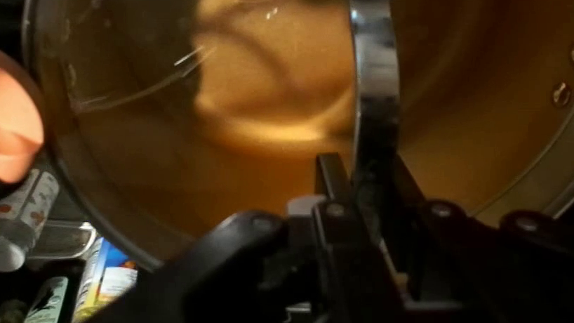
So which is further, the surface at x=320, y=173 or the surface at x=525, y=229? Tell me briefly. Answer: Farther: the surface at x=320, y=173
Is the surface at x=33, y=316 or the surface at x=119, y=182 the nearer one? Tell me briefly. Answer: That would be the surface at x=119, y=182.
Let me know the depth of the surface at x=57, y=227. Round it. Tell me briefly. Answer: It's 54 centimeters away.
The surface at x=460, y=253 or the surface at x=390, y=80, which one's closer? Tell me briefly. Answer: The surface at x=460, y=253 is nearer.
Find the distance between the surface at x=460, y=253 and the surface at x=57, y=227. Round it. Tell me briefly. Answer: 52 centimeters
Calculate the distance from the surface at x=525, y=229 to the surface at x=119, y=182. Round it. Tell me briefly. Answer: About 15 centimeters apart.
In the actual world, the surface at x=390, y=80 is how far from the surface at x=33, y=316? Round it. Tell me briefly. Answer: I get 52 centimeters.
